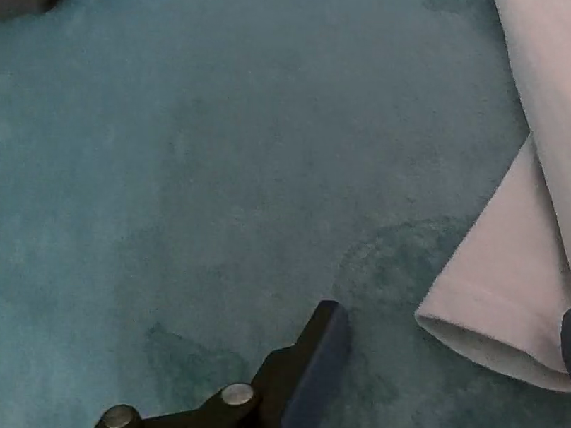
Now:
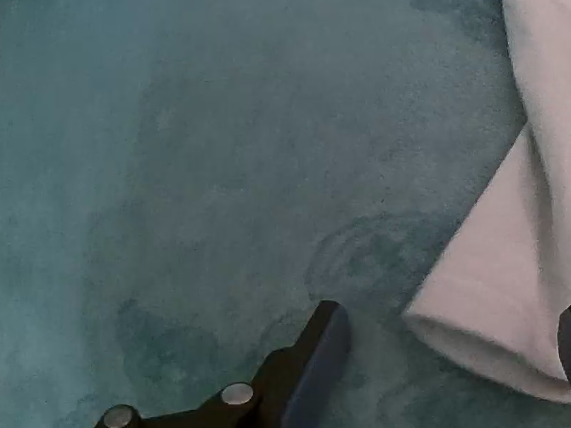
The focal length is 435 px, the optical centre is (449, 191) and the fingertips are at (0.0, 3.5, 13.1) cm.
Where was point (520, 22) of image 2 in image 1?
[534, 15]
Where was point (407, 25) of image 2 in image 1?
[422, 28]
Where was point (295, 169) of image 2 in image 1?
[315, 184]
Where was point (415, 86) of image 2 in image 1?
[433, 90]
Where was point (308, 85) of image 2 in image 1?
[325, 96]
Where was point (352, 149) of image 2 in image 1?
[372, 159]
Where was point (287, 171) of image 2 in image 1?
[307, 187]
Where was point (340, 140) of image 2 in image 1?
[359, 151]
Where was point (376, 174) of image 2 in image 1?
[398, 183]
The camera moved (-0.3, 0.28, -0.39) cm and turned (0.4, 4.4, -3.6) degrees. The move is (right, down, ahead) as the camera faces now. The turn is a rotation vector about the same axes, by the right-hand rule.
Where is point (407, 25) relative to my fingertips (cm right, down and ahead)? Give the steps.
Same point in image 1: (422, 28)
Lens distortion: small
With the camera's turn undone = (422, 28) rotated by (-0.4, -4.4, 3.6) degrees = (399, 28)
Disparity in x = 399 - 407 = -8 px, too small to triangulate
Estimated depth: about 19.8 cm
Right of the camera: about -2.0 cm
Down from the camera: about -8.0 cm
From the fingertips = (right, down, depth) - fingertips = (-2.0, -8.0, 19.8) - (0.0, 3.5, 13.1) = (-2.0, -11.5, 6.7) cm
If I closed now, would that point be between the fingertips? no
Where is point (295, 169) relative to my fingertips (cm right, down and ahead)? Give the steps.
Same point in image 1: (315, 184)
Lens distortion: too large to triangulate
Estimated depth: about 14.2 cm
Right of the camera: about -5.3 cm
Down from the camera: about -0.8 cm
From the fingertips = (right, down, depth) - fingertips = (-5.3, -0.8, 14.2) - (0.0, 3.5, 13.1) = (-5.3, -4.3, 1.1) cm
If I closed now, would that point be between the fingertips? no
